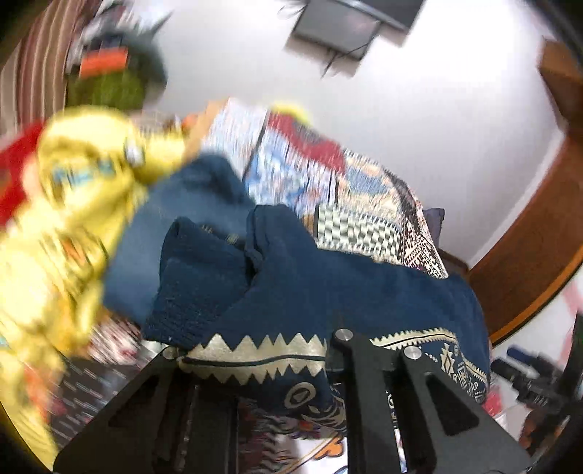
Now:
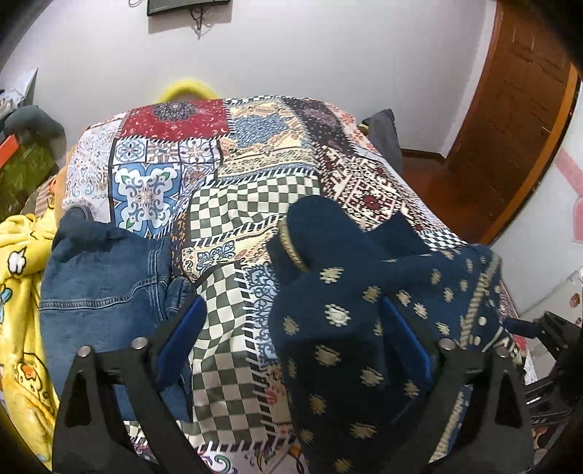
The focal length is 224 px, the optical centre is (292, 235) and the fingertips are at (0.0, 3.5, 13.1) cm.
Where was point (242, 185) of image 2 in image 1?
[356, 218]
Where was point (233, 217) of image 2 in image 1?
[350, 237]
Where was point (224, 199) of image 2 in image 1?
[344, 222]
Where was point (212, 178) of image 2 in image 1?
[333, 202]
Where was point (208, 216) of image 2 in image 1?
[331, 226]
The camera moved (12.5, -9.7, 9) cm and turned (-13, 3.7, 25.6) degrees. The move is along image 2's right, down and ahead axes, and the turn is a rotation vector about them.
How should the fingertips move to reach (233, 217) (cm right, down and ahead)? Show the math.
In image 1: (350, 237)
Lens distortion: small
Without the rotation = (350, 237) rotated by (13, -3.7, -25.6) degrees = (321, 164)
Shift in x = 321 − 233 = 88 px
Pixels from centre = 321 − 292 = 29 px
Depth = (focal length × move right − pixels from centre × move ahead) ÷ shift = (224 × 12.5 − 29 × 9) ÷ 88 = (2800 − 261) ÷ 88 = 2539 ÷ 88 = 28.9 cm
Right of the camera ≈ -7.8 cm
Down from the camera ≈ -2.3 cm
From the fingertips = (right, down, depth) − fingertips = (-7.8, -2.3, 28.9) − (0.0, 3.5, 13.1) = (-7.8, -5.8, 15.8) cm
Between the fingers? no
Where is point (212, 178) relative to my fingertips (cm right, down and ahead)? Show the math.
In image 1: (333, 202)
Lens distortion: too large to triangulate
Depth by eye ≈ 33.1 cm
Right of the camera ≈ -12.7 cm
Down from the camera ≈ -8.9 cm
From the fingertips = (right, down, depth) − fingertips = (-12.7, -8.9, 33.1) − (0.0, 3.5, 13.1) = (-12.7, -12.4, 20.0) cm
Between the fingers? no
